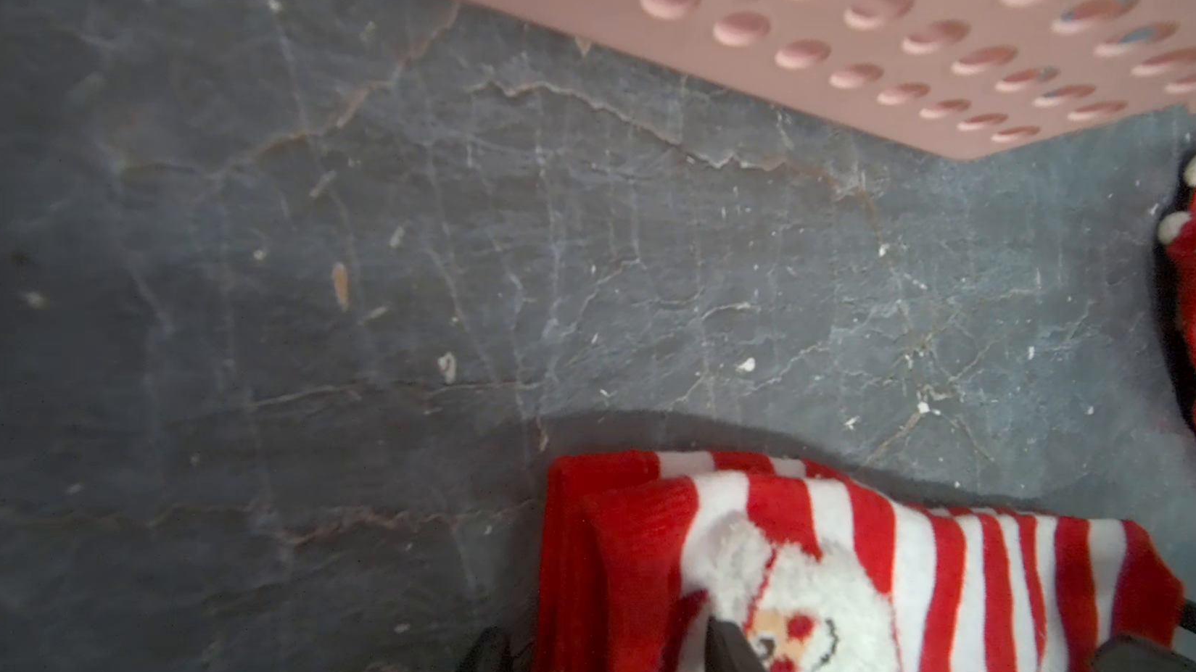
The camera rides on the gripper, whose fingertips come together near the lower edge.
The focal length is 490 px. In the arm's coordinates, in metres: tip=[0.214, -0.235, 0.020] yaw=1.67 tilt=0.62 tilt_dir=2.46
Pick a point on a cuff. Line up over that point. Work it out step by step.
Cuff: at (642, 536)
Where the gripper would land: (602, 659)
Error right in the picture ≈ 0.003 m
Error up in the picture ≈ 0.026 m
Picture right, in the arm's axes = (cos(yaw), sin(yaw)) = (cos(1.67), sin(1.67)) = (-0.099, 0.995)
Picture up, in the arm's axes = (-sin(yaw), cos(yaw)) = (-0.995, -0.099)
Move = error right × picture right + error up × picture up = 0.003 × (-0.099, 0.995) + 0.026 × (-0.995, -0.099) = (-0.026, 0.000) m
Target = tip + move = (0.214, -0.235) + (-0.026, 0.000) = (0.188, -0.235) m
Distance to move = √((-0.026)² + 0.000²) = 0.026 m
Lined up before moving (within 0.02 m)? 0.026 ≥ 0.02, so no
